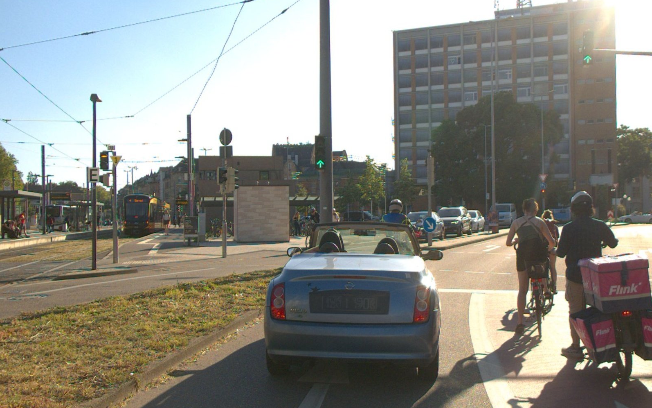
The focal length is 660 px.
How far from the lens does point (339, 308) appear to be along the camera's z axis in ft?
19.2

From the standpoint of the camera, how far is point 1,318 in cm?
1007

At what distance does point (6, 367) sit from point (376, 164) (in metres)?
48.7

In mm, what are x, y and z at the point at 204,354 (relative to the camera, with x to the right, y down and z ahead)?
(-1308, 1539, 7124)

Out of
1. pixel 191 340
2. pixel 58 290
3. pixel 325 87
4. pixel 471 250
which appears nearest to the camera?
pixel 191 340

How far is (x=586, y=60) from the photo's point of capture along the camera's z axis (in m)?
16.6

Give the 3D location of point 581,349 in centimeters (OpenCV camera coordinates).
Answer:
(277, 151, 708)

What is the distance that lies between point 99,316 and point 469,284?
8.04 meters

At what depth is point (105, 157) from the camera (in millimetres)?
21676

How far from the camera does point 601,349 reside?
5986 mm

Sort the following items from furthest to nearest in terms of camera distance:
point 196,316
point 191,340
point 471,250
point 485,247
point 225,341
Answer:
point 485,247 > point 471,250 > point 196,316 > point 225,341 > point 191,340

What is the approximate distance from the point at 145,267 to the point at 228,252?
6.40m

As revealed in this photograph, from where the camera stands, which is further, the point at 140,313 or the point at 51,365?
the point at 140,313

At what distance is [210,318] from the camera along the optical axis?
8.85 metres

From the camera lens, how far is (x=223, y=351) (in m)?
7.26

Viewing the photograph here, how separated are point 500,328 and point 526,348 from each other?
43.7 inches

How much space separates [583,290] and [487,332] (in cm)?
170

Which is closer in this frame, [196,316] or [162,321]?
[162,321]

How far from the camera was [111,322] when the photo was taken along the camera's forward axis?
26.9 feet

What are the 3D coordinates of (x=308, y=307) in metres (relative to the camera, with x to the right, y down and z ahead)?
(-0.15, 0.87, 5.79)

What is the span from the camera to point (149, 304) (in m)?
9.84

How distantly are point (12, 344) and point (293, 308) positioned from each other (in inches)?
138
